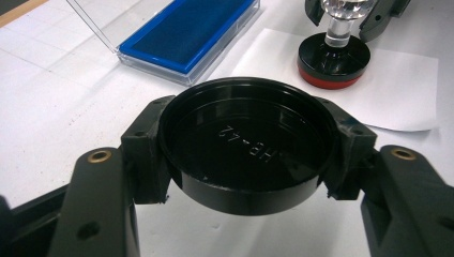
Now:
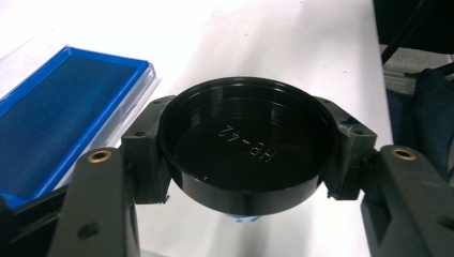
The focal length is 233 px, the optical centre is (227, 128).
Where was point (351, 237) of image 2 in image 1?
[418, 112]
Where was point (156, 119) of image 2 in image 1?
on the gripper
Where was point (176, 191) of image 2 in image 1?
[277, 75]
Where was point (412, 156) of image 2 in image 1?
on the gripper
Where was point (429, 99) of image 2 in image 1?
out of view
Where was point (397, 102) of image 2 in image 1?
out of view
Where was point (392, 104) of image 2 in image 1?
out of view
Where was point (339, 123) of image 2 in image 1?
on the gripper
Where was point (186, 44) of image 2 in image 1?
out of view
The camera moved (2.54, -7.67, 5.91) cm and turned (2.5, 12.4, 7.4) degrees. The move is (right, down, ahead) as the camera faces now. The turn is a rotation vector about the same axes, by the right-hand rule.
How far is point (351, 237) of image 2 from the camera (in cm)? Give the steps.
In image 1: (418, 112)
Lens distortion: small
With the camera's turn undone = (418, 112) rotated by (-2.5, -12.4, -7.4) degrees = (343, 105)
Parallax in y = 105 - 237 = -132 px
Pixels from centre = 105 - 128 = -23 px
Depth = (focal length · move down - pixels from centre · move ahead) / parallax = (233 · (-7.67) - (-23) · 5.91) / (-132) = (-1787.11 - (-135.93)) / (-132) = -1651.18 / (-132) = 12.5 cm
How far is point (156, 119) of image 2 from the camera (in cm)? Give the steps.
In image 1: it moves with the camera, so can't triangulate
Depth ≈ 8.5 cm
